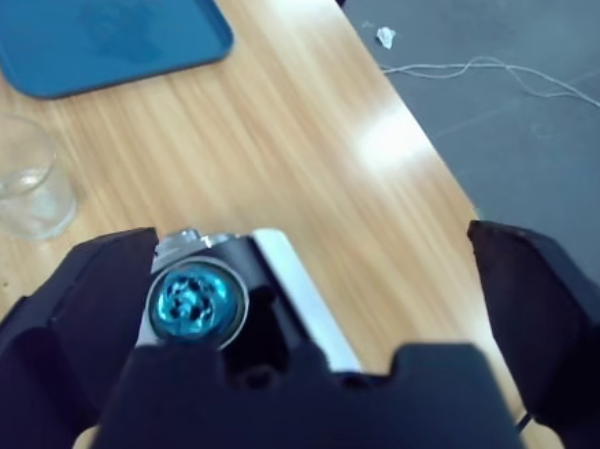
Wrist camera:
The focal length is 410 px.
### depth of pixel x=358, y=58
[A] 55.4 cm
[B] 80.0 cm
[A]

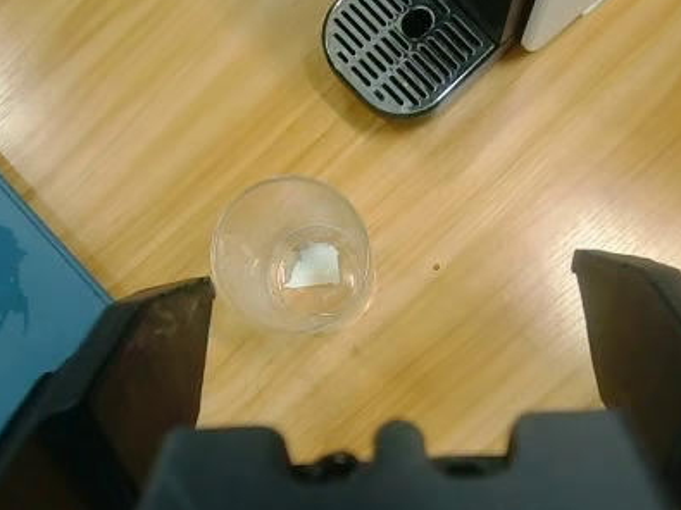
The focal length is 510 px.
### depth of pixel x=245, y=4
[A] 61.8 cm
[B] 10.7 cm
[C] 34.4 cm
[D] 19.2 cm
[C]

